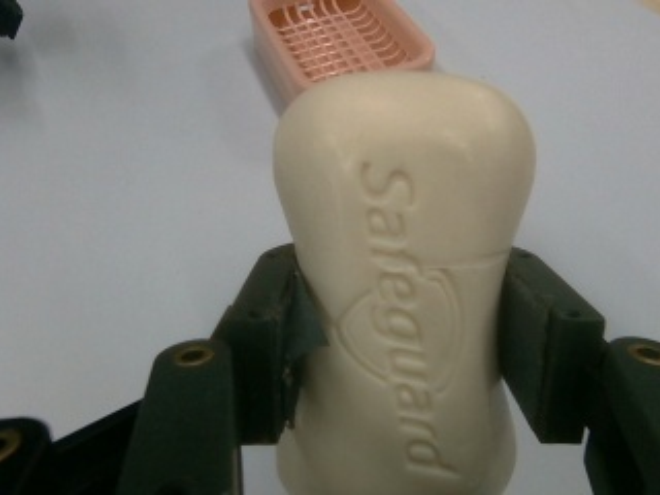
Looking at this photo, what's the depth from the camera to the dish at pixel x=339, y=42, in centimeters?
Around 30 centimeters.
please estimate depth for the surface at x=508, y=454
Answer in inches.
Around 4 inches.
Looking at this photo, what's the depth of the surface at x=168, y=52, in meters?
Around 0.31 meters.
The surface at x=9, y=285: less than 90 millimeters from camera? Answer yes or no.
No.
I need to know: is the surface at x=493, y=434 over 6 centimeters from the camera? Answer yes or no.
Yes.
